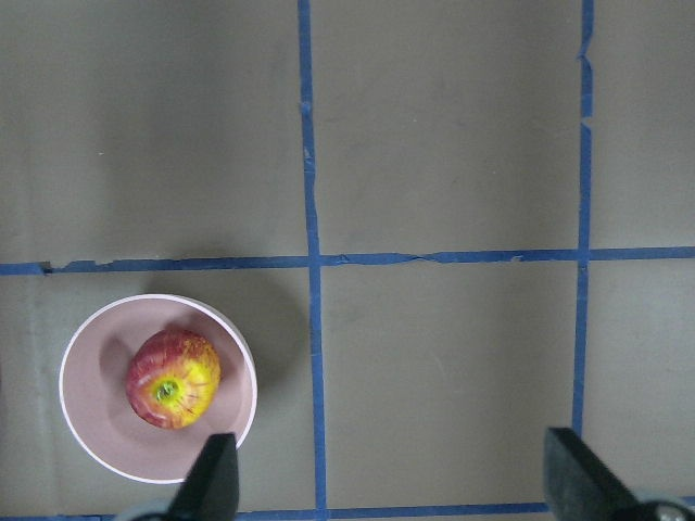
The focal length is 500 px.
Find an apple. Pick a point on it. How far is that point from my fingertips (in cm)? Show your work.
Where the fingertips would meet: pixel (387, 445), depth ≈ 16.0 cm
Apple: pixel (172, 380), depth ≈ 38.9 cm
Ahead = object depth − fingertip depth = 38.9 − 16.0 = 22.9 cm
Right of the fingertips ≈ -15.2 cm
Down from the fingertips ≈ 3.6 cm
Straight-line distance = √(ahead² + right² + down²) = √(22.9² + (-15.2)² + 3.6²) = 27.7 cm
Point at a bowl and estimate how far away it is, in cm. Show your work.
Location: (141, 450)
Opposite edges: (74, 435), (241, 334)
Apparent span = √((241 − 74)² + (435 − 334)²) = 195 px
True span ≈ 15.3 cm
Distance from the camera = focal length × true span / apparent span = 500 × 15.3 / 195 = 39.2 cm
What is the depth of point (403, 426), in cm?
45.4
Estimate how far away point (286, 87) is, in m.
0.415
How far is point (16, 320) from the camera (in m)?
0.437
